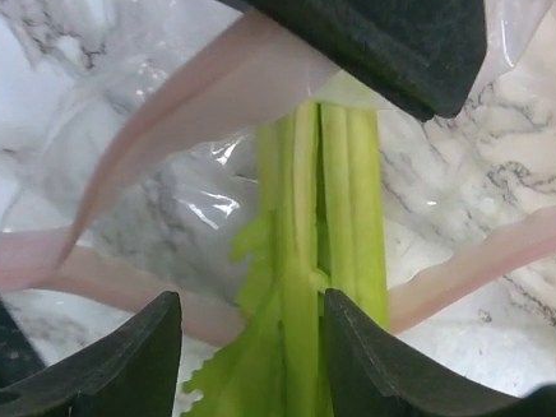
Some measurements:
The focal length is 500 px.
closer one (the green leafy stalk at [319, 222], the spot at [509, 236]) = the green leafy stalk at [319, 222]
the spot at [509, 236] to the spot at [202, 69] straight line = 17.1 centimeters
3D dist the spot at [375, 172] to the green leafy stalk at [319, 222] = 2.6 centimeters
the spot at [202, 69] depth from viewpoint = 7.2 centimeters
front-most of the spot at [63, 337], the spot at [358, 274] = the spot at [358, 274]
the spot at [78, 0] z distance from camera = 23.8 centimeters
